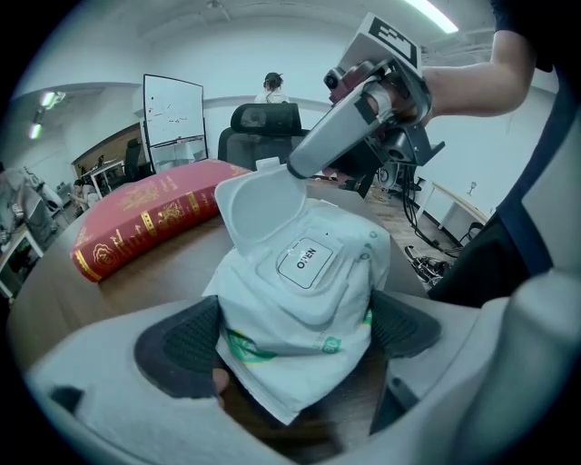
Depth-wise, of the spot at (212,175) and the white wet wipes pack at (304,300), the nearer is the white wet wipes pack at (304,300).
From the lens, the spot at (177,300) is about nine centimetres away.
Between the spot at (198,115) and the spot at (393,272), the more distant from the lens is the spot at (198,115).
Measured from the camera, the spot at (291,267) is ten centimetres away.
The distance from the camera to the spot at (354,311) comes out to eight centimetres.
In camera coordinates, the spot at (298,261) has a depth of ten centimetres.
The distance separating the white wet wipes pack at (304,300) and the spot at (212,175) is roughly twenty-three centimetres.
